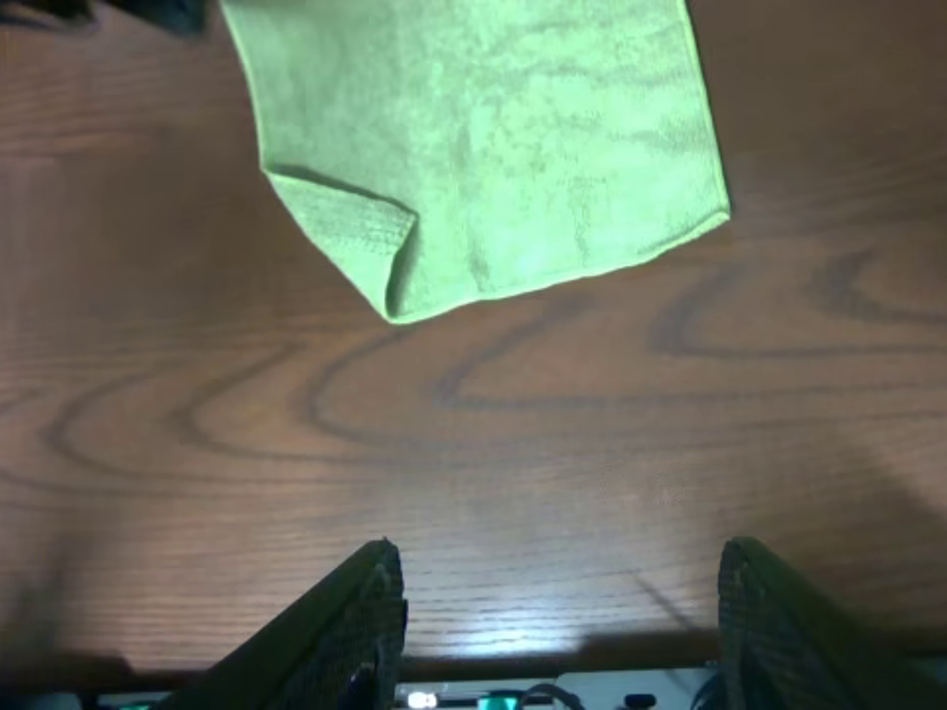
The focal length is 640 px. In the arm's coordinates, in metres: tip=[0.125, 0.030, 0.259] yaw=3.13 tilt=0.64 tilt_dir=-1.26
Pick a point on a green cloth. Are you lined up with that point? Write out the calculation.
Green cloth: at (490, 158)
Going straight down, the gripper lands at: (668, 499)
Offset right in the image ~ -0.107 m
Offset up in the image ~ 0.212 m
Image right, in the arm's axes = (cos(yaw), sin(yaw)) = (cos(3.13), sin(3.13)) = (-1.000, 0.012)
Image up, in the arm's axes = (-sin(yaw), cos(yaw)) = (-0.012, -1.000)
Move = offset right * image right + offset up * image up = -0.107 * (-1.000, 0.012) + 0.212 * (-0.012, -1.000) = (0.104, -0.213) m
Target = tip + move = (0.125, 0.030) + (0.104, -0.213) = (0.229, -0.183) m
Distance to move = sqrt(0.104**2 + (-0.213)**2) = 0.237 m
Lined up (within 0.02 m)? 0.237 >= 0.02, so no
